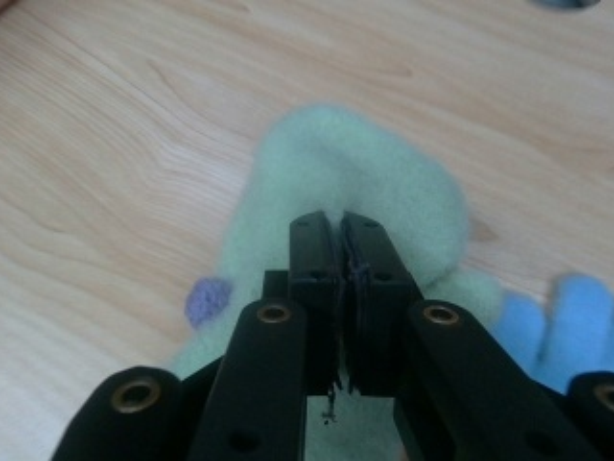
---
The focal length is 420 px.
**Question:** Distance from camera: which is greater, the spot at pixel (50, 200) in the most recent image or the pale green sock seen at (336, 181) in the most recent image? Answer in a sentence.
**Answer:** My answer is the spot at pixel (50, 200) in the most recent image.

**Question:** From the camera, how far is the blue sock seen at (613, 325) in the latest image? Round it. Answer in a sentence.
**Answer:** It's roughly 6 inches from the lens.

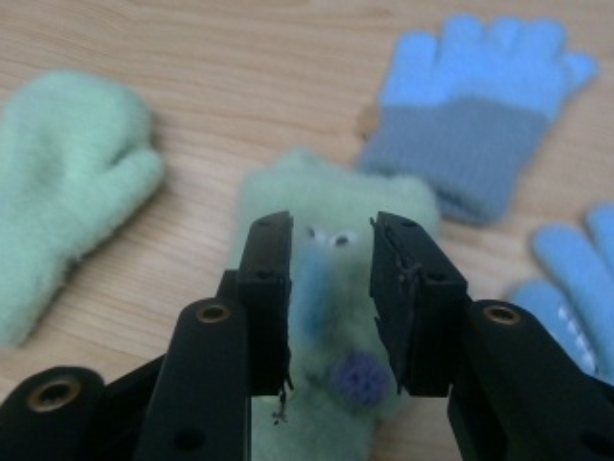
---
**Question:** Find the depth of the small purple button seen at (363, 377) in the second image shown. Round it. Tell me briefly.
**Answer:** 4 inches.

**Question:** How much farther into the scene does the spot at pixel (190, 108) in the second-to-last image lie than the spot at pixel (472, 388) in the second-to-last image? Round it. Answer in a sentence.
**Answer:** It's 6 inches farther away.

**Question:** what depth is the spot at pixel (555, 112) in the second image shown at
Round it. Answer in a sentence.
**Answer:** Its depth is about 7 inches.

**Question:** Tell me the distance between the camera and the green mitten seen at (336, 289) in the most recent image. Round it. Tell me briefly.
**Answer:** Maybe 4 inches.

